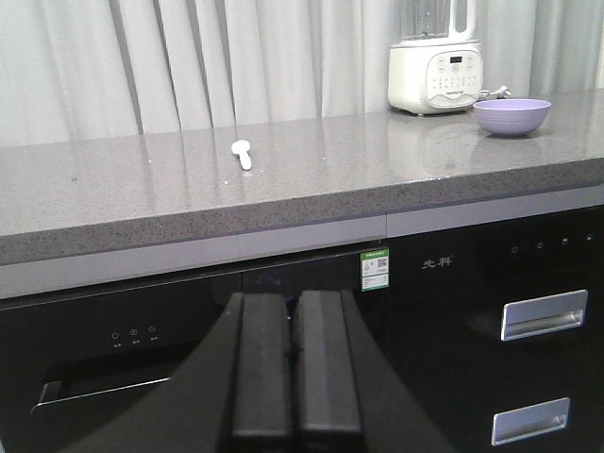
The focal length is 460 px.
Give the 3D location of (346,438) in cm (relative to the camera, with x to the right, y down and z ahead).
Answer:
(0.9, 3.5, 7.1)

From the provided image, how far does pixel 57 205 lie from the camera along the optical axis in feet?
2.24

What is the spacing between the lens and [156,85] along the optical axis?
1158mm

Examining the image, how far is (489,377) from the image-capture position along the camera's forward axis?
2.759 feet

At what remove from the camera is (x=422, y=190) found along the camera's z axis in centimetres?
68.0

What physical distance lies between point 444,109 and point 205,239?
2.464 feet

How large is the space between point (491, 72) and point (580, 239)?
0.71m

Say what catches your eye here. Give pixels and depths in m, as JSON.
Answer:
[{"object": "dark cabinet fronts", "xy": [190, 329], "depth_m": 0.670}]

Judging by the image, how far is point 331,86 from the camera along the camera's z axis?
124.1 centimetres

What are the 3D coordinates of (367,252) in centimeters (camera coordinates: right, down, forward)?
(11.6, 6.9, 69.7)

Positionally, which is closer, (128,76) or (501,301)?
(501,301)

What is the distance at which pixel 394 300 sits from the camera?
742 mm

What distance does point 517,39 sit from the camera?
130.7 centimetres

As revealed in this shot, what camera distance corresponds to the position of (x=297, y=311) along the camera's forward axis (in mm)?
109

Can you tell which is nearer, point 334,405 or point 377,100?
point 334,405

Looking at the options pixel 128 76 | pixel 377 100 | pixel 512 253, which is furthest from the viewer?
pixel 377 100

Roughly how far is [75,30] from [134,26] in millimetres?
134

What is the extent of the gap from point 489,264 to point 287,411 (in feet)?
2.50
